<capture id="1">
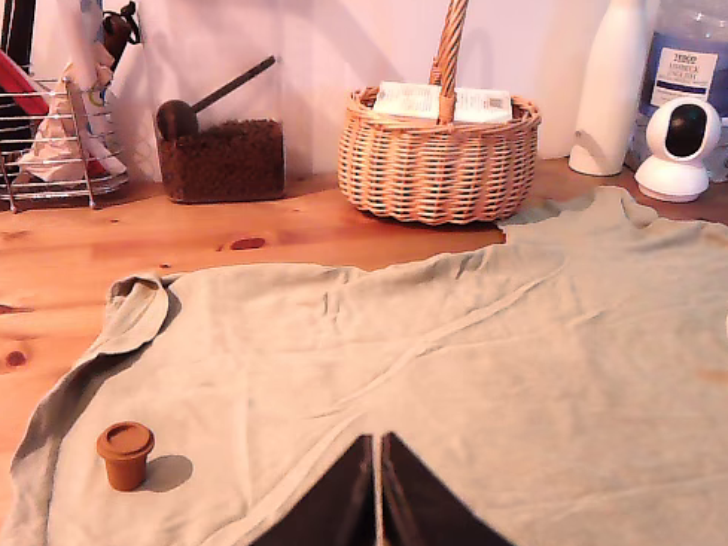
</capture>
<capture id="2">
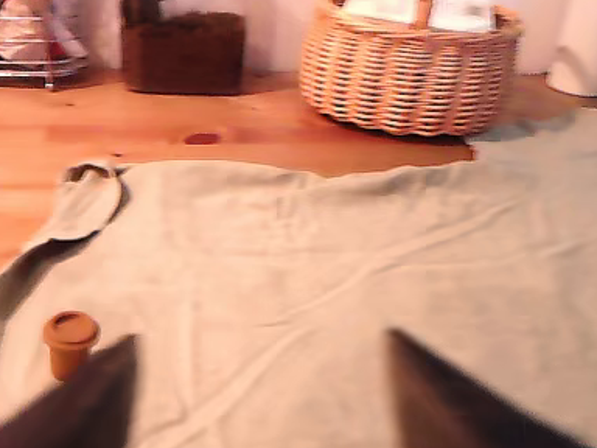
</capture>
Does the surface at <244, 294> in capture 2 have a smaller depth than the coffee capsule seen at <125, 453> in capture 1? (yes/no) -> no
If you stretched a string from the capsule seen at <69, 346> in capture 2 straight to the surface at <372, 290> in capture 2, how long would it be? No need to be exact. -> ~22 centimeters
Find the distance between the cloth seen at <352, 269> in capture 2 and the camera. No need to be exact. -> ~51 centimeters
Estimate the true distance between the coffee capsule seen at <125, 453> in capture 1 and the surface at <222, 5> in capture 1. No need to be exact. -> ~56 centimeters
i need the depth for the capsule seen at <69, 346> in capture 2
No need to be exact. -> ~37 centimeters
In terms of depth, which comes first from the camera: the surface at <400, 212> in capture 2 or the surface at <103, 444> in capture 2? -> the surface at <103, 444> in capture 2
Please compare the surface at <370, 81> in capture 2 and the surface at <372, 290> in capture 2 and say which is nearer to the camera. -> the surface at <372, 290> in capture 2
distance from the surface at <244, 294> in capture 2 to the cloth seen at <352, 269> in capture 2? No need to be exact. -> ~9 centimeters
